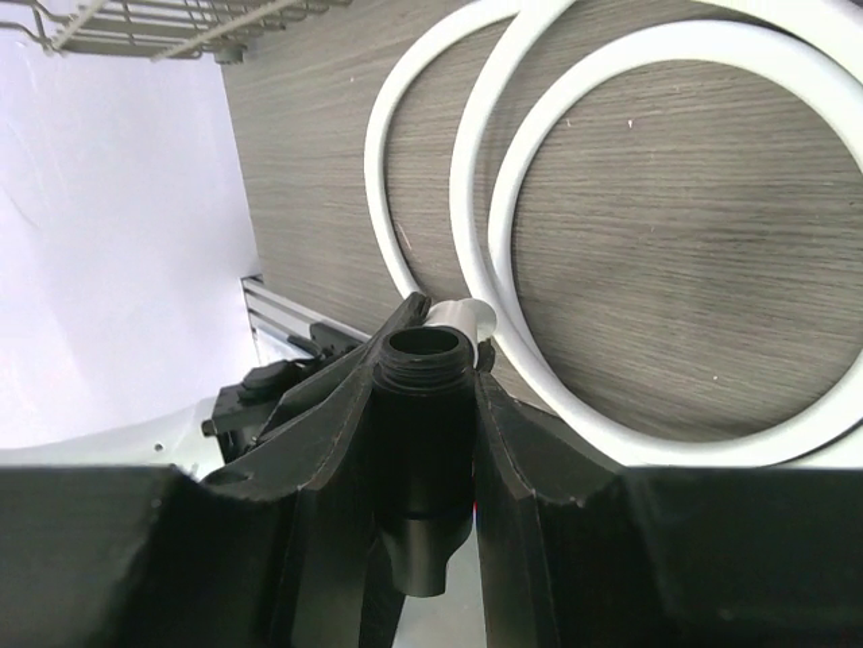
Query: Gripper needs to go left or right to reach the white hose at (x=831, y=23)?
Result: Right.
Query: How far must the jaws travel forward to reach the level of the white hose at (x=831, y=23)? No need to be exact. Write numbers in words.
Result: Ten centimetres.
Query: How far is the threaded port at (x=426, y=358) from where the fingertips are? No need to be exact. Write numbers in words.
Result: Three centimetres.
